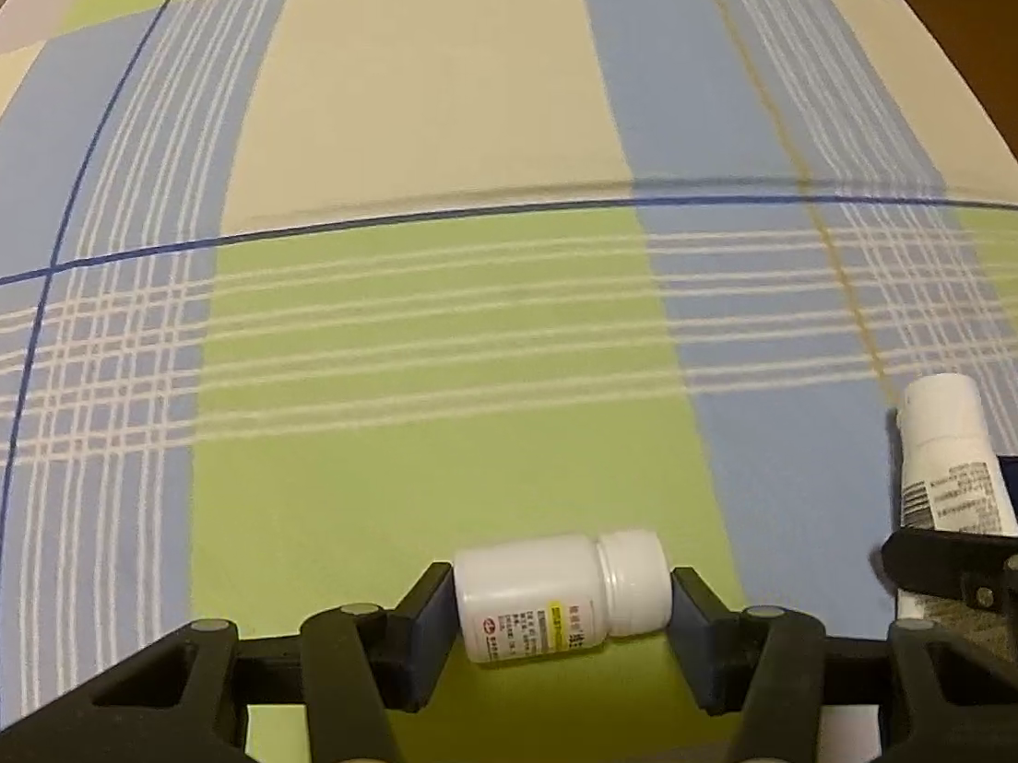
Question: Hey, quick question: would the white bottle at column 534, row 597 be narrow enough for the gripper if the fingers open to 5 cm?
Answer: Yes

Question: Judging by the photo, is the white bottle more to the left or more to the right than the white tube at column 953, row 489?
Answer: Left

